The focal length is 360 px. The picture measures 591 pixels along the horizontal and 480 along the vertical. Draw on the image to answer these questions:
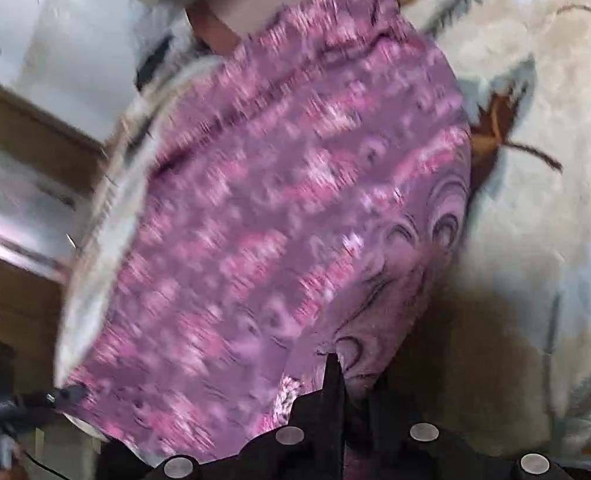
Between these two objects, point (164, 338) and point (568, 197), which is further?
point (164, 338)

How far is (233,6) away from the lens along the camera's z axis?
0.576m

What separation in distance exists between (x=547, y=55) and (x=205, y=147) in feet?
1.243

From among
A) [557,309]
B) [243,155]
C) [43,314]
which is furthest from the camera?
[43,314]

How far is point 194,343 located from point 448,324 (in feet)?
0.689

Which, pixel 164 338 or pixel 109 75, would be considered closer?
pixel 164 338

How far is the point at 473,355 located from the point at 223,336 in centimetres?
18.0

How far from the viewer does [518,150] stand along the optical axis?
14.6cm

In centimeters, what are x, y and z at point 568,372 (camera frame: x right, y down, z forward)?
(10.1, 4.9, 10.0)

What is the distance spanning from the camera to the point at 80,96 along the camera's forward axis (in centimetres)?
109.0

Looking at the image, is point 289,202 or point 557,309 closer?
point 557,309

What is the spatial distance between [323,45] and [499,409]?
35.2 cm

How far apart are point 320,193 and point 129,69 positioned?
3.644 feet

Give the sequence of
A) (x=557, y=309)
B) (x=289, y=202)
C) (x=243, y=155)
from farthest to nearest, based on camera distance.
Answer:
(x=243, y=155)
(x=289, y=202)
(x=557, y=309)

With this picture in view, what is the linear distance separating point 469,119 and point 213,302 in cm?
22.7

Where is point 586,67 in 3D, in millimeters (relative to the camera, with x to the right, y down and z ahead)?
(144, -95, 126)

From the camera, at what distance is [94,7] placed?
80.9 centimetres

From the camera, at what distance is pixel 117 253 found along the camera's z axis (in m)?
0.543

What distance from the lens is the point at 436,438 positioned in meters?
0.069

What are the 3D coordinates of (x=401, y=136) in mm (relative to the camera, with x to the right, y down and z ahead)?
(62, -63, 203)

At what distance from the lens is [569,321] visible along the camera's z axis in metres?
0.105

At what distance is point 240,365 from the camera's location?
0.229 meters

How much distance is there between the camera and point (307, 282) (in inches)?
8.33
